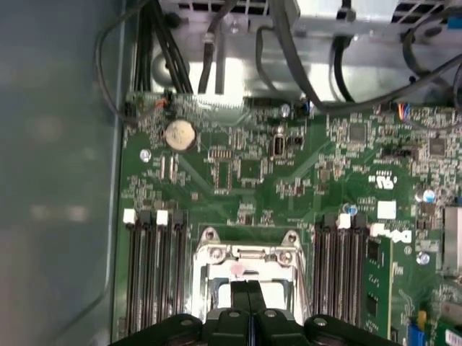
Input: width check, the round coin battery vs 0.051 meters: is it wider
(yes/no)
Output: no
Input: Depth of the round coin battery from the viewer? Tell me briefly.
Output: The estimated depth of the round coin battery from the camera is 0.190 meters.
